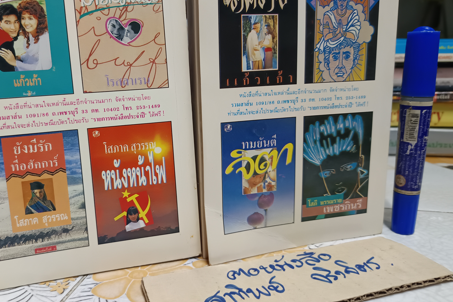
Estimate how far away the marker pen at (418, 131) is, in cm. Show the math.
Opposite edges: (424, 26), (403, 234)
Real span across the view ~ 14.0 cm
Span in pixels = sqrt((424 - 403)**2 + (234 - 26)**2) = 209 px
Focal length ~ 400 px
Distance = focal length * real span / span in pixels = 400 * 14.0 / 209 = 26.8 cm
